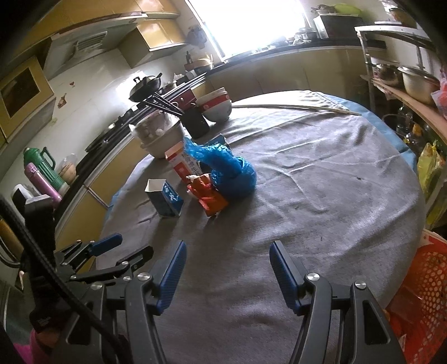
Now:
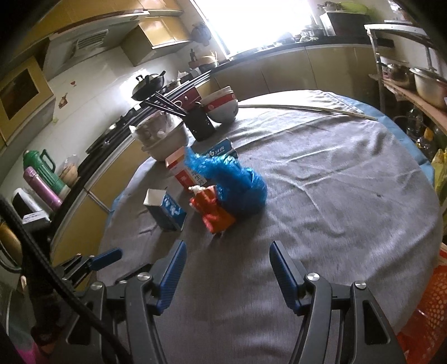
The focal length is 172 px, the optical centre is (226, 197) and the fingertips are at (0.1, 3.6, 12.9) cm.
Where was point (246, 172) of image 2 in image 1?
[237, 159]
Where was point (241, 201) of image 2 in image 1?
[233, 186]
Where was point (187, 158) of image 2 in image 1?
[186, 146]
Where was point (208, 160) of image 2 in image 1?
[204, 148]
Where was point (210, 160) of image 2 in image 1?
[205, 148]
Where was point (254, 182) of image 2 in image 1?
[244, 168]
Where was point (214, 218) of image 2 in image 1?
[209, 199]
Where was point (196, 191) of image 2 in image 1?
[193, 178]
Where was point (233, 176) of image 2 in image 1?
[225, 162]
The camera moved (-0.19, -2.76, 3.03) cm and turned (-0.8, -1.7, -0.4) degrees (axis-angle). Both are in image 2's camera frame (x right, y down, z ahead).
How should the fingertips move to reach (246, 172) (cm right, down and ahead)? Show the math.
In image 1: (237, 159)
Lens distortion: small
With the camera's turn undone = (237, 159) rotated by (0.8, 1.7, 0.4) degrees = (242, 156)
Parallax in y = 156 − 172 = -16 px
Pixels from centre = 156 − 197 = -41 px
Depth = (focal length × move down − pixels from centre × move ahead) ÷ parallax = (172 × (-2.76) − (-41) × 3.03) ÷ (-16) = (-474.72 − (-124.23)) ÷ (-16) = -350.49 ÷ (-16) = 21.9 cm
Right of the camera = (x − centre x) × depth ÷ focal length = (246 − 226) × 21.9 ÷ 172 = 2.5 cm
Down from the camera = (y − centre y) × depth ÷ focal length = (172 − 197) × 21.9 ÷ 172 = -3.2 cm
From the fingertips = (right, down, depth) − fingertips = (2.5, -3.2, 21.9) − (0.1, 3.6, 12.9) = (2.4, -6.8, 9.0) cm
Would closing now pinch that exact spot? no
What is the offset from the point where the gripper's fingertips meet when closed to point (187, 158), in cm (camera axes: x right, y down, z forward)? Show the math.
In image 1: (186, 146)
Lens distortion: small
With the camera's turn undone = (186, 146) rotated by (0.8, 1.7, 0.4) degrees = (192, 143)
Parallax in y = 143 − 158 = -15 px
Pixels from centre = 143 − 197 = -54 px
Depth = (focal length × move down − pixels from centre × move ahead) ÷ parallax = (172 × (-2.76) − (-54) × 3.03) ÷ (-15) = (-474.72 − (-163.62)) ÷ (-15) = -311.1 ÷ (-15) = 20.7 cm
Right of the camera ≈ -4.8 cm
Down from the camera ≈ -4.9 cm
From the fingertips = (right, down, depth) − fingertips = (-4.8, -4.9, 20.7) − (0.1, 3.6, 12.9) = (-4.9, -8.5, 7.8) cm
Would closing now pinch that exact spot? no
